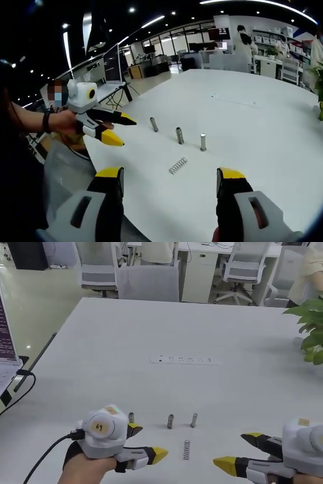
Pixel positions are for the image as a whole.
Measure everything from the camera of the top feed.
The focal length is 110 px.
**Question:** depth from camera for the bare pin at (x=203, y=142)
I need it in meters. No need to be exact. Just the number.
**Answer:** 0.27

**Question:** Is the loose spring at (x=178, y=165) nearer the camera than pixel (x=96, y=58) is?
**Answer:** yes

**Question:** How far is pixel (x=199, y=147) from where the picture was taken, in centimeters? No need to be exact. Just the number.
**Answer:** 30

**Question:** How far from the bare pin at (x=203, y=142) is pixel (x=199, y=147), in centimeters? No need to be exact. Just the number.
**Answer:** 4

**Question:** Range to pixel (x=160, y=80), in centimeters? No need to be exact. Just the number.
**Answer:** 375

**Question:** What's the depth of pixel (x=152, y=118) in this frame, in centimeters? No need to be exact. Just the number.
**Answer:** 39

